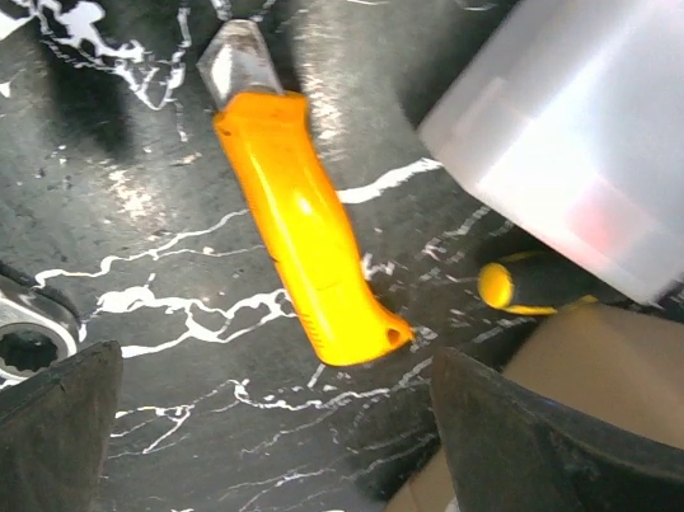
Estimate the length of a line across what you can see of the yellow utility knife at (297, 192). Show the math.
Physical size ≈ 2.7 cm
Edges: (252, 213), (328, 178)
Size in the image = sqrt((328 - 252)^2 + (213 - 178)^2) = 84 px
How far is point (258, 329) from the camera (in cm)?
23.4
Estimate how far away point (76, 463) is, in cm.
11.7
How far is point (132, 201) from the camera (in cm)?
18.5
